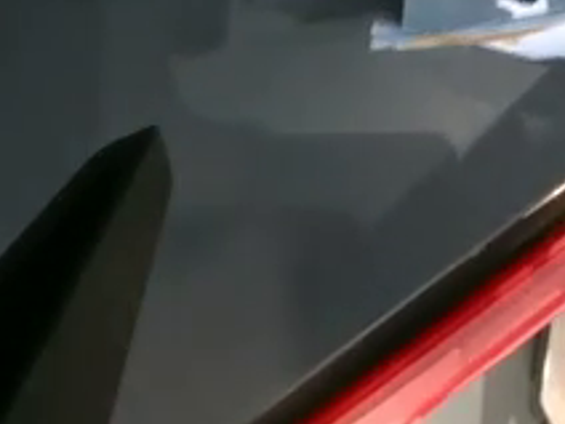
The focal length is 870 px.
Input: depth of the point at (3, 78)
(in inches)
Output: 8.8
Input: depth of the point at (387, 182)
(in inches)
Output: 8.4
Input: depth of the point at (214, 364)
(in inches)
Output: 8.7
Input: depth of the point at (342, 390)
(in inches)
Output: 8.7
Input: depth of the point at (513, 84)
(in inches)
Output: 8.2
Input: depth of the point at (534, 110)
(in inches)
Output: 8.2
